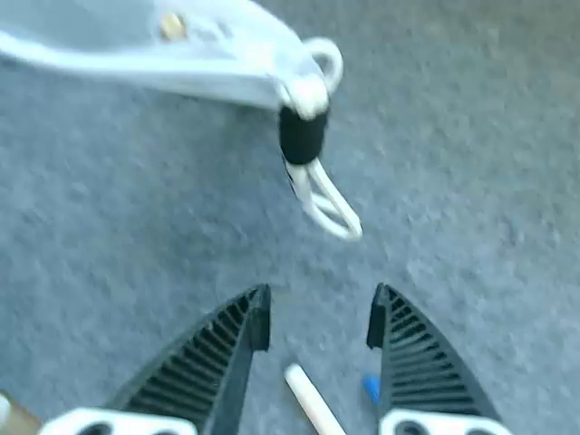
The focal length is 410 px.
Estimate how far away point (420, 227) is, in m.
0.27
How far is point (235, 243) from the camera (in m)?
0.27
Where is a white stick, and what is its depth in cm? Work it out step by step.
Location: (308, 399)
Edges: (303, 409), (322, 397)
Span in pixels = √((322 − 303)² + (409 − 397)²) = 22 px
Real span ≈ 1.3 cm
Depth = focal length × real span ÷ span in pixels = 410 × 1.3 ÷ 22 = 24.2 cm
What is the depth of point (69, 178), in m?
0.30
